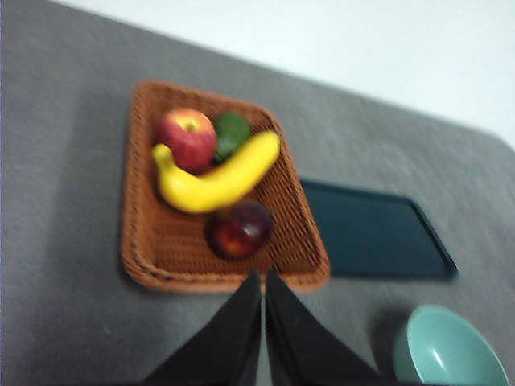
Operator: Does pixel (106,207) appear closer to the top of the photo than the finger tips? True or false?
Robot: True.
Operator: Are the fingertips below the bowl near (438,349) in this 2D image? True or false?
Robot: False.
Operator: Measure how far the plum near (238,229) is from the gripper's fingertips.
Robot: Approximately 8.8 inches.
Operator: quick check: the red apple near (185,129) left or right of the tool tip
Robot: Left.
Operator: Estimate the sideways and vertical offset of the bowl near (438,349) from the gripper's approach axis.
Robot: 7.8 inches to the right, 9.5 inches down.
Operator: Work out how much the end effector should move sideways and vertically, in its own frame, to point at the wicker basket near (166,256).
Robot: 3.8 inches to the left, 4.4 inches down.
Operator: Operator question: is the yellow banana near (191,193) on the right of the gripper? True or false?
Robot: False.
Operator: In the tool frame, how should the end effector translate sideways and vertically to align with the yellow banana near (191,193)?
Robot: 2.8 inches to the left, 2.2 inches down.
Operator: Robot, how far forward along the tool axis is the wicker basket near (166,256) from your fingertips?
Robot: Approximately 8.2 inches.
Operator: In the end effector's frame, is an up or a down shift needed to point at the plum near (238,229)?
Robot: Down.
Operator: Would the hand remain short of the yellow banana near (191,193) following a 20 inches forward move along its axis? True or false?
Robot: False.
